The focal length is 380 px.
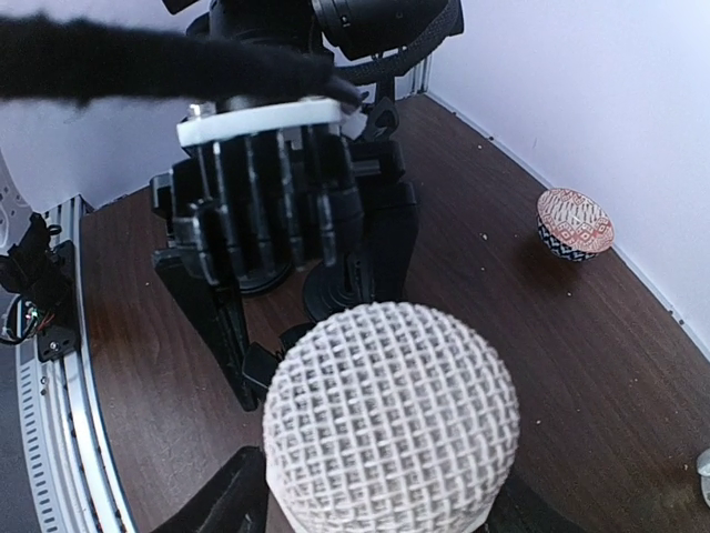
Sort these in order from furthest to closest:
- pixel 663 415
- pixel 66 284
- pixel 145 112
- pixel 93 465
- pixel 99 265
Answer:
pixel 145 112 > pixel 99 265 > pixel 66 284 > pixel 663 415 > pixel 93 465

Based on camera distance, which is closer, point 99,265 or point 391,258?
point 391,258

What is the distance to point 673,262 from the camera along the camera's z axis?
1.372 ft

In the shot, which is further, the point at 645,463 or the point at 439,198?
the point at 439,198

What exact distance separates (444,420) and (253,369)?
4.17 inches

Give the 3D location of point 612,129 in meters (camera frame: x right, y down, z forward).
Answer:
(0.365, -0.194, 0.436)

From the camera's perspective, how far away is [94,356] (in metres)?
0.37

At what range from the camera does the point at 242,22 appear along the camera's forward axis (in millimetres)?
141

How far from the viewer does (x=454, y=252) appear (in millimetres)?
474

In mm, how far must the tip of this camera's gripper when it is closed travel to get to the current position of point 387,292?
71

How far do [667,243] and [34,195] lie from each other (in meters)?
1.03

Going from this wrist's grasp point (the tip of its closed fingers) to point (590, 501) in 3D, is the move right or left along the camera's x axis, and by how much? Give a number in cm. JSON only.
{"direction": "right", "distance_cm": 23.5}

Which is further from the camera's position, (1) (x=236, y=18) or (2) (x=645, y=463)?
(2) (x=645, y=463)

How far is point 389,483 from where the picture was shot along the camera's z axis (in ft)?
0.21

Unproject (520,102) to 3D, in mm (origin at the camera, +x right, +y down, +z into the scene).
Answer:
(276, -277, 567)

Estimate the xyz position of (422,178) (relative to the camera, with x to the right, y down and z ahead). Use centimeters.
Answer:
(9.4, -13.0, 55.9)

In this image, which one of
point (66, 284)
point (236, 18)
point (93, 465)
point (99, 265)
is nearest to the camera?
point (236, 18)

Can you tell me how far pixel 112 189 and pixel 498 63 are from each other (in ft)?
2.37

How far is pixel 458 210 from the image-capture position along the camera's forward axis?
20.47 inches

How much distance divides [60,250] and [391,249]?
565 mm

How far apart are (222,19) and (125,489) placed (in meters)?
0.41

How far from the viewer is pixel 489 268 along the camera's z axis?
46.0 cm

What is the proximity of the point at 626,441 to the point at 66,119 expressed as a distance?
885 mm

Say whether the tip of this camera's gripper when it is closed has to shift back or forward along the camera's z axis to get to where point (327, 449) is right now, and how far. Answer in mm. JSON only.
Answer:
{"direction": "back", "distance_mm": 25}

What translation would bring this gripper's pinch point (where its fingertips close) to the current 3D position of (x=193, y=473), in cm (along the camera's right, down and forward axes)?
(-16.4, 14.9, 21.1)

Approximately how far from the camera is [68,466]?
284 millimetres

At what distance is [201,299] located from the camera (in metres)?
0.13
